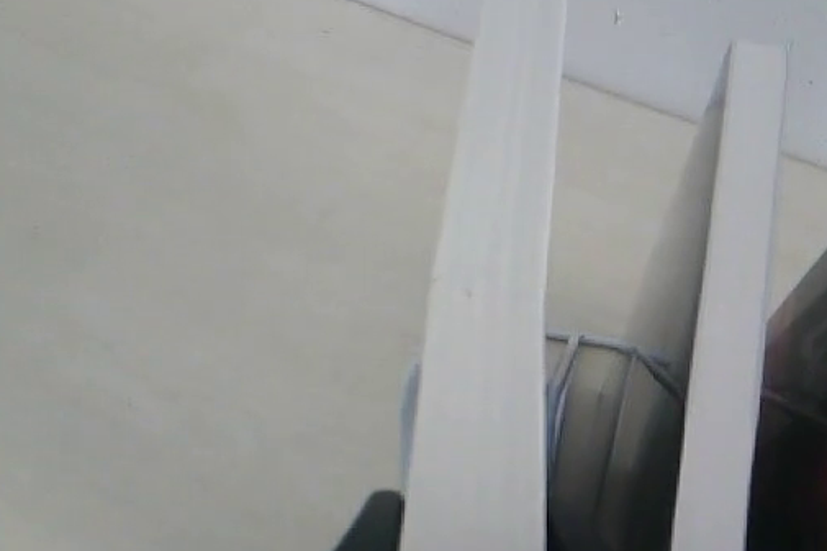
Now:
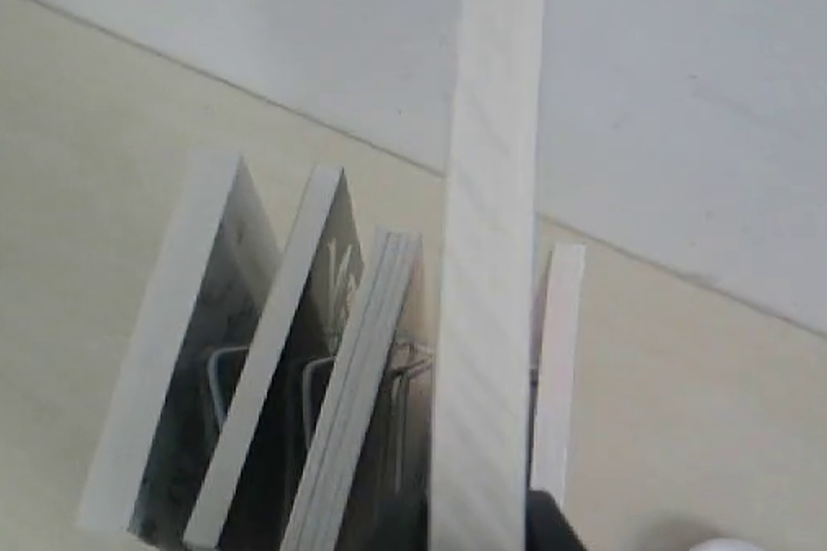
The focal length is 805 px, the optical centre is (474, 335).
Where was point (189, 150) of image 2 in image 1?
[312, 84]
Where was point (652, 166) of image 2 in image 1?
out of view
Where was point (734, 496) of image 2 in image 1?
out of view
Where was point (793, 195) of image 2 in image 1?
out of view
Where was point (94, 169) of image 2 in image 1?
[188, 114]
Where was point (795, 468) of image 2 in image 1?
out of view
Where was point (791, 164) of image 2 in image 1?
out of view
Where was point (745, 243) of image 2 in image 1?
out of view
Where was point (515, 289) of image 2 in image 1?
moved
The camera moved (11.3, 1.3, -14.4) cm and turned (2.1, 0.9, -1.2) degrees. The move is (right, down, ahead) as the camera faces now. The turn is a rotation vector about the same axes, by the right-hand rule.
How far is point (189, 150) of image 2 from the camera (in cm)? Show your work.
Match in image 1: (312, 84)
Lens distortion: small
With the camera's turn undone = (312, 84) rotated by (-2.1, -0.9, 1.2) degrees = (306, 112)
Disparity in x = 306 - 189 = 117 px
Pixels from centre = 306 - 474 = -168 px
Depth = (focal length * move right - pixels from centre * move ahead) / disparity = (805 * 11.3 - (-168) * (-14.4)) / 117 = (9096.5 - 2419.2) / 117 = 6677.3 / 117 = 57.1 cm
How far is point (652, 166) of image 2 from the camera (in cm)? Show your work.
Match in image 1: out of view, so can't triangulate
Depth by eye ~ 44.4 cm
